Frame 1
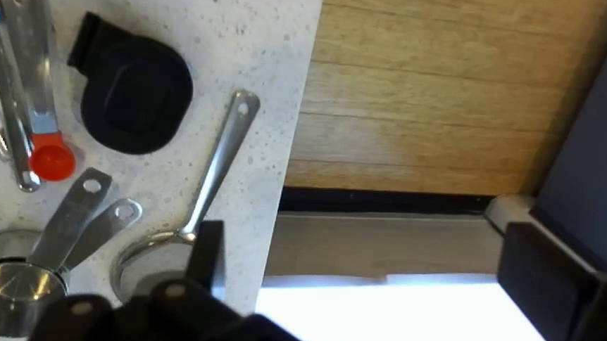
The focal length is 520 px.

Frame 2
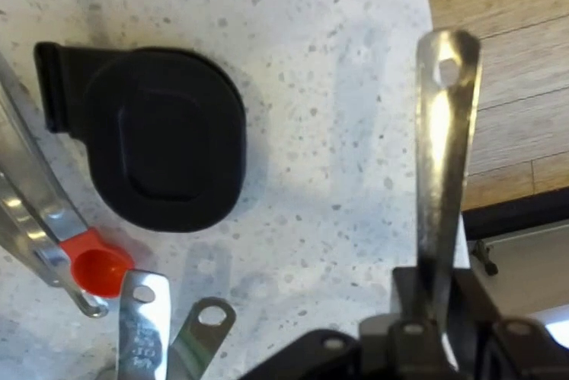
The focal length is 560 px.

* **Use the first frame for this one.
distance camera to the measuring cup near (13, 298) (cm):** 30.2
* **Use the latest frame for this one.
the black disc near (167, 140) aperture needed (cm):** 5.8
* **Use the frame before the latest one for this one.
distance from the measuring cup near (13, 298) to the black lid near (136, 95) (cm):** 14.1
